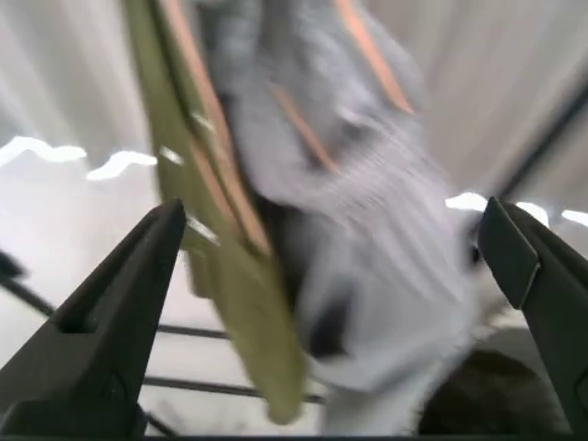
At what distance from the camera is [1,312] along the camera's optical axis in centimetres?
112.5

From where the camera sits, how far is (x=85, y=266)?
3.980ft

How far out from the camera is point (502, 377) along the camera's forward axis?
98.7cm

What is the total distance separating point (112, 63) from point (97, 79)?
9.7cm

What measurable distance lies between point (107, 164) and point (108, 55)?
0.46m

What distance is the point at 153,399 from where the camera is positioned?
1.03 metres

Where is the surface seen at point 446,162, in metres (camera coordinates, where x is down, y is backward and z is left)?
(-0.179, -1.201, -0.469)

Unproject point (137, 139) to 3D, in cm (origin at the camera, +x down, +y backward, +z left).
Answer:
(-26.4, -129.0, 50.5)

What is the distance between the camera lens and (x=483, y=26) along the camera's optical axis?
0.83m

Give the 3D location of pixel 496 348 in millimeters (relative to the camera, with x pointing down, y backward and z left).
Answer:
(311, -941, -493)

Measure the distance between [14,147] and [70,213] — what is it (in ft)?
1.13

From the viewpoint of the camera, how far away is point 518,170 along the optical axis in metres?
1.18

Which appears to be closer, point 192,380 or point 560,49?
point 560,49

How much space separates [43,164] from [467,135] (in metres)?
1.39

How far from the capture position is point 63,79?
111.1 centimetres

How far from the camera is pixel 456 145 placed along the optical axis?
1141 mm

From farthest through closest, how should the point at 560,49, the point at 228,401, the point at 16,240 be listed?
1. the point at 16,240
2. the point at 228,401
3. the point at 560,49

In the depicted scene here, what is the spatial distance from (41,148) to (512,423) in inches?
65.27

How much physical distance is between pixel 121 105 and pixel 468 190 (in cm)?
113.4

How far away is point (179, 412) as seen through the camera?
1014 mm

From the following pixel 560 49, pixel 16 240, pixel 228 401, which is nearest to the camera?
pixel 560 49

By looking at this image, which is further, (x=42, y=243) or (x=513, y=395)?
(x=42, y=243)
